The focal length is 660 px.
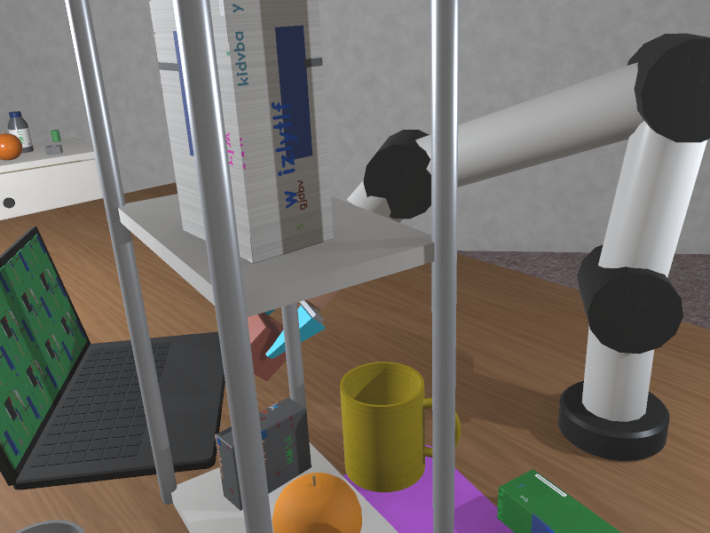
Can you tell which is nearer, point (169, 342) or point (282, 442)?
point (282, 442)

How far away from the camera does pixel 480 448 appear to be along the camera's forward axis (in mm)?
712

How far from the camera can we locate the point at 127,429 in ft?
2.471

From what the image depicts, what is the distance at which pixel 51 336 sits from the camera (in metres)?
0.846

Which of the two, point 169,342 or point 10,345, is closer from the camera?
point 10,345

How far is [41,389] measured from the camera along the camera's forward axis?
78.1 cm

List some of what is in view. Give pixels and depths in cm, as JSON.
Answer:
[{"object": "box", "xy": [277, 448], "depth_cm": 63.3}, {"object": "mug", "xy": [385, 430], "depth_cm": 62.7}, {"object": "laptop", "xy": [90, 386], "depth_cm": 84.5}]

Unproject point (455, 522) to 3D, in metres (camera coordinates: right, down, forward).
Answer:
(0.094, 0.238, 0.611)

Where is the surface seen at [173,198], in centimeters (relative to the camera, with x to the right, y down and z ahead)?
(-15.5, -5.8, 56.0)

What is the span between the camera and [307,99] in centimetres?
39.9

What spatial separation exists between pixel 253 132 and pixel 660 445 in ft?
1.809

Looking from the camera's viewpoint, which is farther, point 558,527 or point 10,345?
point 10,345

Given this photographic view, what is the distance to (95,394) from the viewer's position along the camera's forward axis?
0.827 metres

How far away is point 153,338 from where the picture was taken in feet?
3.165

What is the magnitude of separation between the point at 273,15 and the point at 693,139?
386 millimetres

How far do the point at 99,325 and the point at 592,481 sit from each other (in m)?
0.760

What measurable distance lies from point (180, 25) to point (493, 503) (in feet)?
1.711

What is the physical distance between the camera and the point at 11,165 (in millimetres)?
1694
